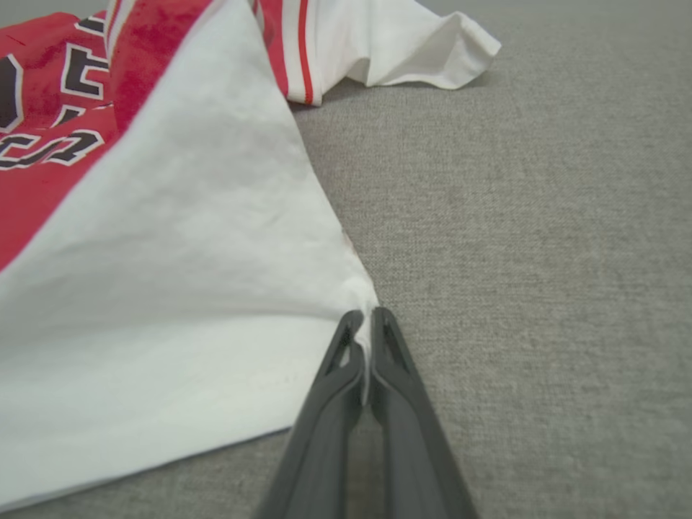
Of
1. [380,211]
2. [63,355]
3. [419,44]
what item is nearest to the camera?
[63,355]

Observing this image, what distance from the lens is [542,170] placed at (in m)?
0.122

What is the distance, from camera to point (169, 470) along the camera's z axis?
8.0 centimetres

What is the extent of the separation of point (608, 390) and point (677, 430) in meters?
0.015

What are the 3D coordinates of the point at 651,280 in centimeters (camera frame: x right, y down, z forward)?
(8.4, 0.6, 9.2)

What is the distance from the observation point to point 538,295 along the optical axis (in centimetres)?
9.4

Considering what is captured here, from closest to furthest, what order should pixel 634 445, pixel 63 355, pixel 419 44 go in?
pixel 634 445
pixel 63 355
pixel 419 44

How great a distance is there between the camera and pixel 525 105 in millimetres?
149

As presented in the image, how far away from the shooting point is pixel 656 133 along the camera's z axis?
0.129 meters

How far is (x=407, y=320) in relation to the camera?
94mm

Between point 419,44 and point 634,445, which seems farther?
point 419,44

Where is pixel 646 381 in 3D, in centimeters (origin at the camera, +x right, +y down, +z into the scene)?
(7.0, 2.8, 7.7)

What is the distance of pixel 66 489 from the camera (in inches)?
3.10

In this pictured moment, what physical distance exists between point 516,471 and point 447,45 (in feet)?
0.555

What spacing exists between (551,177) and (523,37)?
0.432ft

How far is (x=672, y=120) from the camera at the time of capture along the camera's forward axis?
0.133 metres

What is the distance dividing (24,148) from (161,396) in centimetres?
15.5

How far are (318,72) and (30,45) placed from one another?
5.91 inches

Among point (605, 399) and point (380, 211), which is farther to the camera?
point (380, 211)

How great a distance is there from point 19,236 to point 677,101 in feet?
0.879

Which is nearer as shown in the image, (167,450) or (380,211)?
(167,450)

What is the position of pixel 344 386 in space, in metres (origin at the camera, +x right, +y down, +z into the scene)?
(0.000, 0.026, 0.072)

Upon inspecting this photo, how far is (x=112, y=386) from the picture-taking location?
9.0 centimetres
